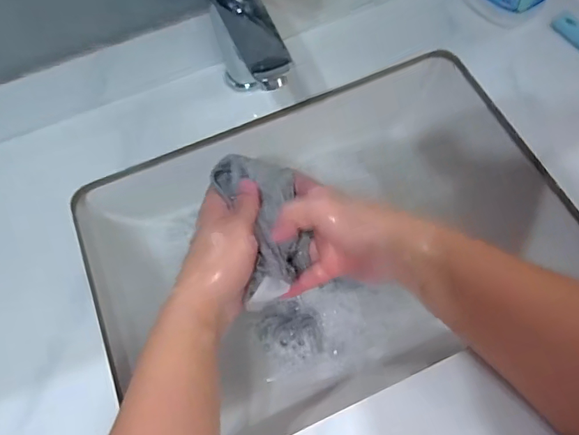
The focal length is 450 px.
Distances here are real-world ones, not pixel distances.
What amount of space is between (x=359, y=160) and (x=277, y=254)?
225 mm

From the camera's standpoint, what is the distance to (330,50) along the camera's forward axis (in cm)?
52.6

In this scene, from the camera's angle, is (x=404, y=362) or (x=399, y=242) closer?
(x=399, y=242)

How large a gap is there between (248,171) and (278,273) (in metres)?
0.100

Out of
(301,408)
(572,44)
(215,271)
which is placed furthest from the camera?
(572,44)

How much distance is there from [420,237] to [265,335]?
0.219 metres

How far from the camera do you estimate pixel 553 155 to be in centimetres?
42.7

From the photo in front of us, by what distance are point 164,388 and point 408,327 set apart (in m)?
0.243

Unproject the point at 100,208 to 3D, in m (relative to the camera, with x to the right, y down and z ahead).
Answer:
(-0.202, -0.009, 0.503)

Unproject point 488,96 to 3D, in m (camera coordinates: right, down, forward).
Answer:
(0.212, -0.128, 0.473)

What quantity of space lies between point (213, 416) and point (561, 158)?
39.1 cm

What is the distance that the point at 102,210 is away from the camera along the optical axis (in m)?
0.503

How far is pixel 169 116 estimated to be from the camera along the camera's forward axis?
50.2cm

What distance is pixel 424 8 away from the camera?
501 mm

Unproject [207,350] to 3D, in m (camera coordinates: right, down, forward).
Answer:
(-0.062, 0.101, 0.343)

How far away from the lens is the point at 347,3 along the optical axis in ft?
1.670

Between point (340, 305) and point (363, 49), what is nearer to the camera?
point (340, 305)

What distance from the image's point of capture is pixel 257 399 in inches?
17.31

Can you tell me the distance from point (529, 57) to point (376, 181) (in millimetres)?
211

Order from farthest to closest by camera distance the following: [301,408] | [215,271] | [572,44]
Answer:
1. [572,44]
2. [301,408]
3. [215,271]

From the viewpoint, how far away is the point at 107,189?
1.662 feet

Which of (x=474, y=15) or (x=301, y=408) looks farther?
(x=474, y=15)

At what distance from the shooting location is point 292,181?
16.44 inches
